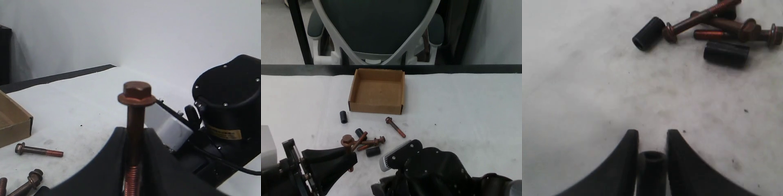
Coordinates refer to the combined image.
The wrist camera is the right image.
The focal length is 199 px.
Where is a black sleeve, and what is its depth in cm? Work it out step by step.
Location: (651, 165)
Edge pixels: (637, 173), (666, 174)
Size in the image = sqrt((666 - 637)**2 + (174 - 173)**2) = 29 px
Physical size ~ 1.5 cm
Distance from the camera = focal length * physical size / size in the image = 199 * 1.5 / 29 = 10.3 cm
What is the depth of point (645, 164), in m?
0.103
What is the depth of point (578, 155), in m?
0.164
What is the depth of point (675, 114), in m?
0.163
